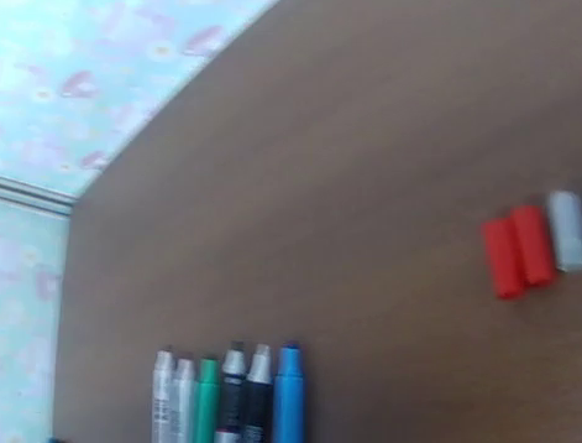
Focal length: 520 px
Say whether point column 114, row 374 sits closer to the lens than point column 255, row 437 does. No.
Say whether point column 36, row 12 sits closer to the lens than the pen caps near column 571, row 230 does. No.
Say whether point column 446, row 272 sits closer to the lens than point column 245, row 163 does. Yes.
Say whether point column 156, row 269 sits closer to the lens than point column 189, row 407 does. No.
